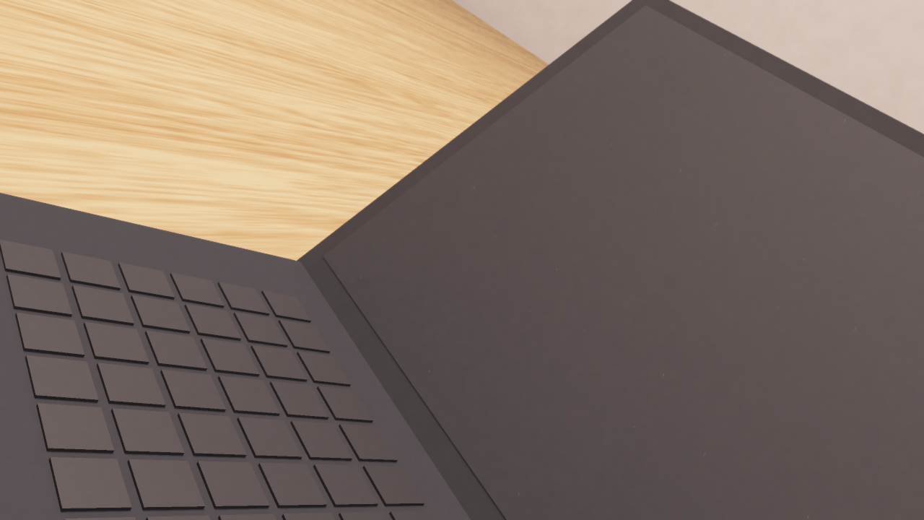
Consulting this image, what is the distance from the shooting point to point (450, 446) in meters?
0.29

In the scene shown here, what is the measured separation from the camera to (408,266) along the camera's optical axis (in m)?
0.34

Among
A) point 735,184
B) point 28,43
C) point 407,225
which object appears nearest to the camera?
point 735,184

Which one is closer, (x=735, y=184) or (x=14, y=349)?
(x=14, y=349)

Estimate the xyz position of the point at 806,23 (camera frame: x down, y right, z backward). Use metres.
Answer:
(-0.779, 1.135, -2.720)

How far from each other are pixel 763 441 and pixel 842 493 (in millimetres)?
25

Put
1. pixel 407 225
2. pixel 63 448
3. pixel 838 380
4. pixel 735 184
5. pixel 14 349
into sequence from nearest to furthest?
1. pixel 63 448
2. pixel 14 349
3. pixel 838 380
4. pixel 735 184
5. pixel 407 225

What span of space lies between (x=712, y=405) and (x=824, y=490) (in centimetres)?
4.0

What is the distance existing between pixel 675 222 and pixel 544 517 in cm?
11.7

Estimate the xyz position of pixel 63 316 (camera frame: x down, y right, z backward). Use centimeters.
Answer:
(1.7, -11.8, -24.5)

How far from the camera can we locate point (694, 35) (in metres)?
0.35

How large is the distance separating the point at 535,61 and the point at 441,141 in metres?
2.16

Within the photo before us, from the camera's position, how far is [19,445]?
0.20 m

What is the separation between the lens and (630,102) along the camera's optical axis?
0.35 metres

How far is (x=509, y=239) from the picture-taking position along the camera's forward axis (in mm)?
329

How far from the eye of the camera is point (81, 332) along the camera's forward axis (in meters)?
0.24

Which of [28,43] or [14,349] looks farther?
[28,43]

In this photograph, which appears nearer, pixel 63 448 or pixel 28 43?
pixel 63 448

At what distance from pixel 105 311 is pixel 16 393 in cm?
5.1

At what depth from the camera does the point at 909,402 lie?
23.8cm

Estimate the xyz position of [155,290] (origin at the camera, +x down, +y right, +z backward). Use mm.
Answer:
(10, -105, -282)

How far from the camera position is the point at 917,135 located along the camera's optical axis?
28.6cm

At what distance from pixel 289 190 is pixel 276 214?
0.144 feet
